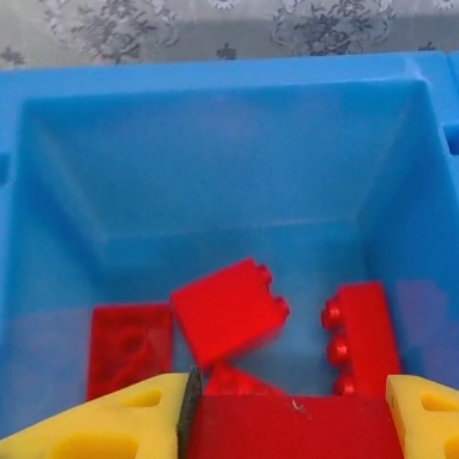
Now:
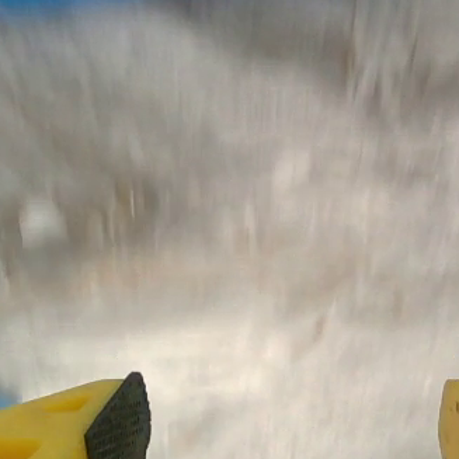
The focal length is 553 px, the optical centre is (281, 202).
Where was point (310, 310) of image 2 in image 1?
out of view
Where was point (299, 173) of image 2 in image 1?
out of view
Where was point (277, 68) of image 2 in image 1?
out of view
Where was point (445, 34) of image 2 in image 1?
out of view
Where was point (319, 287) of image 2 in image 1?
out of view
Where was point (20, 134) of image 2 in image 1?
out of view
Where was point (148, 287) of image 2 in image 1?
out of view
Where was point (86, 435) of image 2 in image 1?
on the gripper
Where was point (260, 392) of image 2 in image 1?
out of view
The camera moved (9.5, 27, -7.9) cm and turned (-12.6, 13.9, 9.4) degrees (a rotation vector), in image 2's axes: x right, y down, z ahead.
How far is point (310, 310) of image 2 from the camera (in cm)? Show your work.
In image 1: out of view, so can't triangulate
Estimated depth ~ 29.3 cm
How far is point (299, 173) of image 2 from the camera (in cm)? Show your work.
In image 1: out of view, so can't triangulate
Estimated depth ~ 31.2 cm
